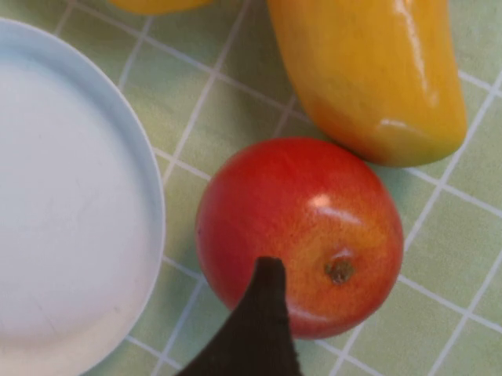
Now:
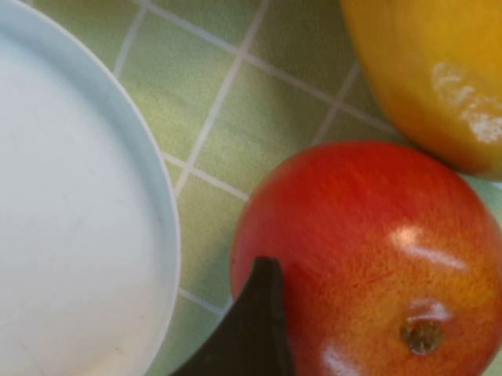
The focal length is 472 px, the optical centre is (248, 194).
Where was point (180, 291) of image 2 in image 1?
[165, 259]
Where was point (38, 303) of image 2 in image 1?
[52, 270]
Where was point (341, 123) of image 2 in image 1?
[291, 125]
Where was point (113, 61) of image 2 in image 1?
[117, 78]
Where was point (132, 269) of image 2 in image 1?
[129, 242]
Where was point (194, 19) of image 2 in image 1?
[179, 47]
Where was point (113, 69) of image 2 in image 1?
[117, 84]
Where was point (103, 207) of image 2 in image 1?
[106, 191]
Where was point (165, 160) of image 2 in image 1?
[156, 155]
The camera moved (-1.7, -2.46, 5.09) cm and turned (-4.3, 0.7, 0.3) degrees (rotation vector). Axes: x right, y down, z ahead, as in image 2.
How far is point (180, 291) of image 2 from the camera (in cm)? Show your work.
In image 1: (165, 259)
Lens distortion: small
Without the rotation = (165, 259) rotated by (4.3, -0.7, -0.3) degrees = (160, 224)
Parallax in y = 224 - 291 = -67 px
Pixels from centre = 224 - 194 = 30 px
Depth = (focal length × move down - pixels from centre × move ahead) / parallax = (472 × (-2.46) - 30 × 5.09) / (-67) = (-1161.12 - 152.7) / (-67) = -1313.82 / (-67) = 19.6 cm
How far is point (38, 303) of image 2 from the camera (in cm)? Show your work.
In image 1: (52, 270)
Lens distortion: small
Without the rotation = (52, 270) rotated by (4.3, -0.7, -0.3) degrees = (47, 235)
Parallax in y = 235 - 303 = -68 px
Pixels from centre = 235 - 194 = 41 px
Depth = (focal length × move down - pixels from centre × move ahead) / parallax = (472 × (-2.46) - 41 × 5.09) / (-68) = (-1161.12 - 208.69) / (-68) = -1369.81 / (-68) = 20.1 cm
